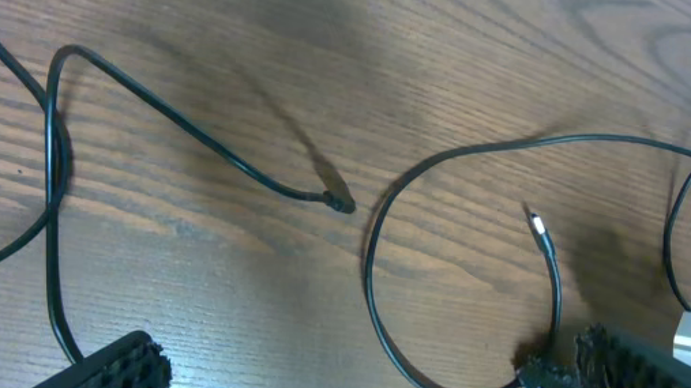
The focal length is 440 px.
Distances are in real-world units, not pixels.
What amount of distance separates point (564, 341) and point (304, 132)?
25.2 cm

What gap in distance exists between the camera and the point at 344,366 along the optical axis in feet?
0.927

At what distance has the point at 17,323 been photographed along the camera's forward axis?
0.238m

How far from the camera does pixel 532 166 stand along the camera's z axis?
13.30 inches

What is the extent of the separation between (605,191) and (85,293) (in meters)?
0.379

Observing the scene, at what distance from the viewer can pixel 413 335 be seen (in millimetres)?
297

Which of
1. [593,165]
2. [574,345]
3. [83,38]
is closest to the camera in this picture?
[83,38]

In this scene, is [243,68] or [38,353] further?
[243,68]

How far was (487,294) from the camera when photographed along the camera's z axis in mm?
316

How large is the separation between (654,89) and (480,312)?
26.7 cm

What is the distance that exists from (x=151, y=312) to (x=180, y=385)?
4.5 centimetres

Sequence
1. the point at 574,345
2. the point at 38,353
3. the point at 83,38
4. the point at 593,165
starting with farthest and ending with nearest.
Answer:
the point at 593,165, the point at 574,345, the point at 83,38, the point at 38,353

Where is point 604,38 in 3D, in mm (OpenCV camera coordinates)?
(226, -136, 372)

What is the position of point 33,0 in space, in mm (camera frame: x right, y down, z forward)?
(-174, -108, 255)

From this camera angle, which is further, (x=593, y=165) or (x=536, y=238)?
(x=593, y=165)

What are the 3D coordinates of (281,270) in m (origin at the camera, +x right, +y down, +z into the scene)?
(-0.039, 0.047, 0.278)

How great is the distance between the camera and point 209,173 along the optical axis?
27.2 centimetres

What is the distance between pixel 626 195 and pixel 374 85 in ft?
0.781

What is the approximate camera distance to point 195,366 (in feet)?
0.850

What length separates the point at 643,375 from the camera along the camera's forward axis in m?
0.071

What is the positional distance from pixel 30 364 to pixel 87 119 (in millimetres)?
134

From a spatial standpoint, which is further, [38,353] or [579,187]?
[579,187]

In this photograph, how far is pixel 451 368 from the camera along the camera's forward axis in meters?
0.303
